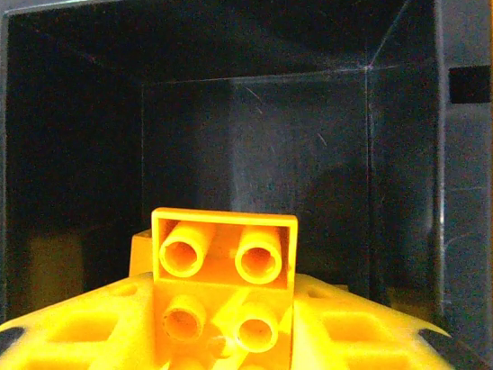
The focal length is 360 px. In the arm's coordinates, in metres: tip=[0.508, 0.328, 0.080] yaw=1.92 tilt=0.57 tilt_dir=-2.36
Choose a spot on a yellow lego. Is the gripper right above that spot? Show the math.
Yellow lego: at (225, 271)
Spot straight below the gripper: (222, 293)
Error right in the picture ~ 0.004 m
Error up in the picture ~ 0.008 m
Picture right, in the arm's axes = (cos(yaw), sin(yaw)) = (cos(1.92), sin(1.92)) = (-0.342, 0.940)
Picture up, in the arm's axes = (-sin(yaw), cos(yaw)) = (-0.940, -0.342)
Move = error right * picture right + error up * picture up = 0.004 * (-0.342, 0.940) + 0.008 * (-0.940, -0.342) = (-0.009, 0.001) m
New position = tip + move = (0.508, 0.328) + (-0.009, 0.001) = (0.499, 0.329) m
Distance to move = sqrt((-0.009)**2 + 0.001**2) = 0.009 m
Lined up (within 0.02 m)? 0.009 < 0.02, so yes
